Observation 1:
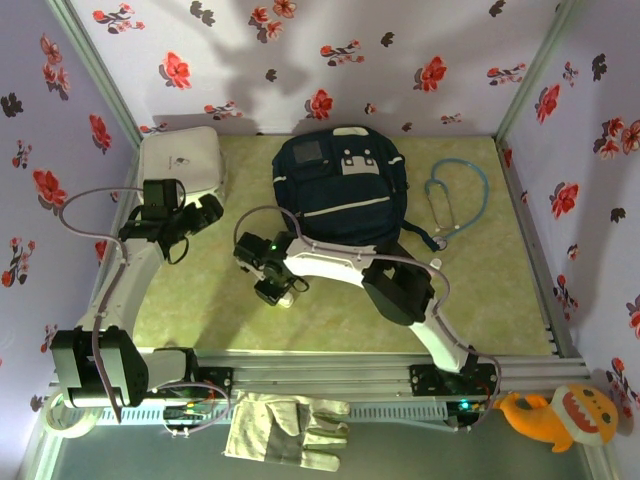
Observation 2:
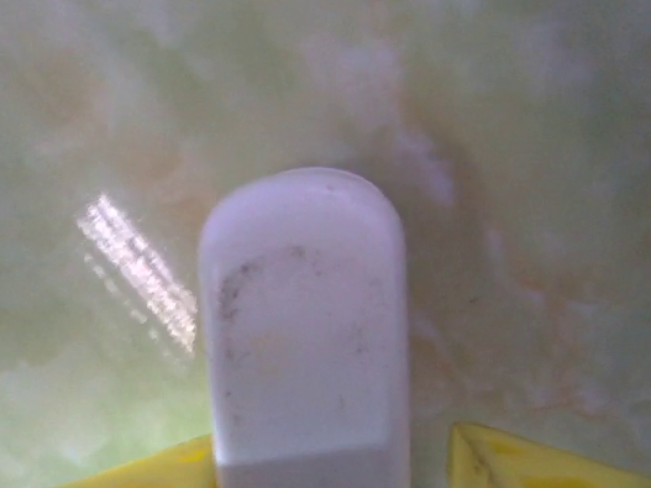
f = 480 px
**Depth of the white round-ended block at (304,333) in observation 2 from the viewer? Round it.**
7cm from the camera.

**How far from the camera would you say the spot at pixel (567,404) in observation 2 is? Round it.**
The spot at pixel (567,404) in observation 2 sits about 10cm away.

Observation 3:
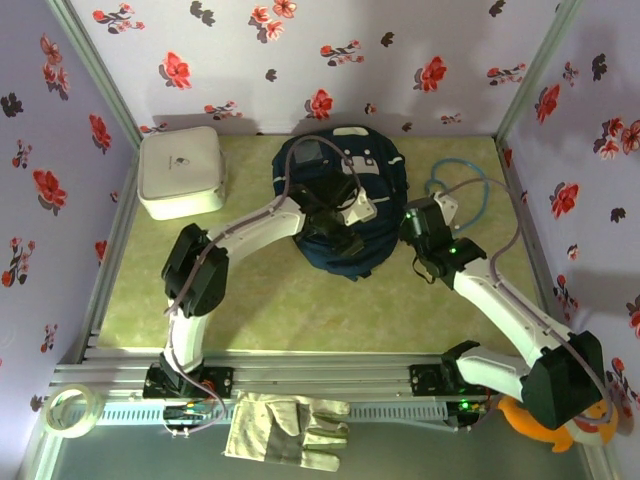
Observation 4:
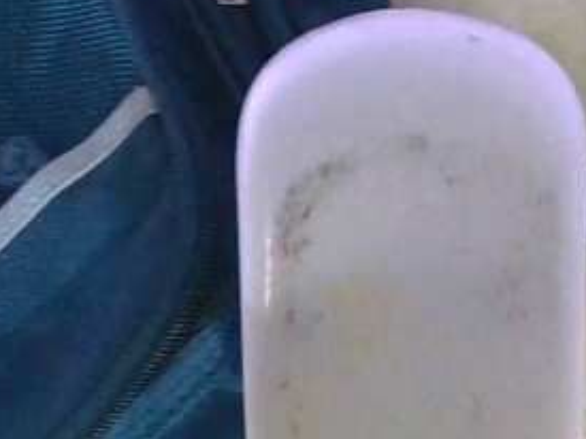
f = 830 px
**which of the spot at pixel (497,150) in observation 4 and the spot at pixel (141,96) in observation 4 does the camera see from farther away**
Probably the spot at pixel (141,96) in observation 4.

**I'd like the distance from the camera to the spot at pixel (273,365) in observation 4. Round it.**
It's about 7cm away.

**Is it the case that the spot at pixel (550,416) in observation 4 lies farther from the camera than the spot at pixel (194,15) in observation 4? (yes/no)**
no

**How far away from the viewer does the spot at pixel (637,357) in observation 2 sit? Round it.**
Roughly 10cm.

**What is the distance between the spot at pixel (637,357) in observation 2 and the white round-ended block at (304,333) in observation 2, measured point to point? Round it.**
That's roughly 8cm.

